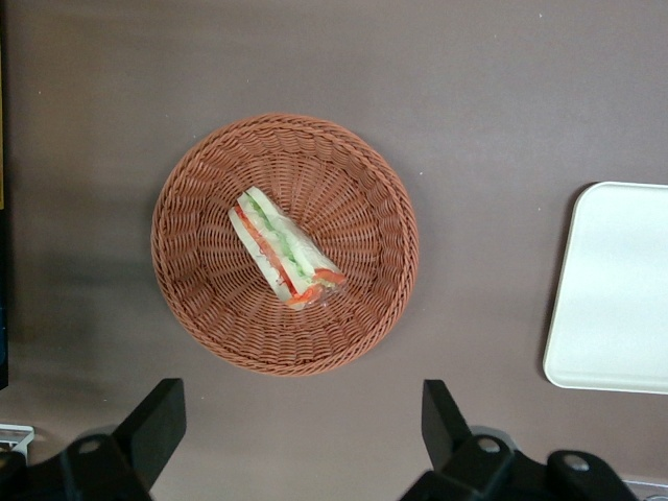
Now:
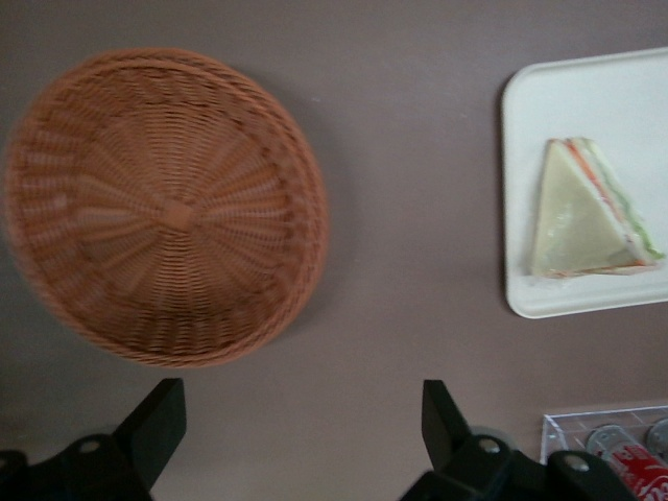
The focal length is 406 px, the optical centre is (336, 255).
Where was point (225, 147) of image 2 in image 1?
[340, 199]
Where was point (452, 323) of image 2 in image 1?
[490, 377]
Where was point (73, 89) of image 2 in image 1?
[236, 135]
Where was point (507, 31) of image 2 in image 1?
[591, 149]
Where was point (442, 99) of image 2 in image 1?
[524, 193]
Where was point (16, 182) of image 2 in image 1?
[170, 198]
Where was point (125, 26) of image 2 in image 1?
[280, 86]
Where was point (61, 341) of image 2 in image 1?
[158, 327]
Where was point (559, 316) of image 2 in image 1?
[583, 389]
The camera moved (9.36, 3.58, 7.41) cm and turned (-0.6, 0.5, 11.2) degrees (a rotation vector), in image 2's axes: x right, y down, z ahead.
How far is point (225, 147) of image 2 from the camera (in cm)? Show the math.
In image 1: (340, 199)
Lens distortion: small
Without the rotation = (340, 199) rotated by (0.6, -0.5, -11.2) degrees = (325, 195)
Disparity in x = 325 − 225 = 100 px
Pixels from centre = 325 − 336 = -11 px
Depth = (focal length × move right − pixels from centre × move ahead) ÷ disparity = (406 × 9.36 − (-11) × 7.41) ÷ 100 = (3800.16 − (-81.51)) ÷ 100 = 3881.67 ÷ 100 = 38.8 cm
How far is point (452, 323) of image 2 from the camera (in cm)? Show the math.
In image 1: (490, 377)
Lens distortion: small
Without the rotation = (490, 377) rotated by (0.6, -0.5, -11.2) degrees = (506, 340)
Disparity in x = 506 − 452 = 54 px
Pixels from centre = 506 − 336 = 170 px
Depth = (focal length × move right − pixels from centre × move ahead) ÷ disparity = (406 × 9.36 − 170 × 7.41) ÷ 54 = (3800.16 − 1259.7) ÷ 54 = 2540.46 ÷ 54 = 47.0 cm
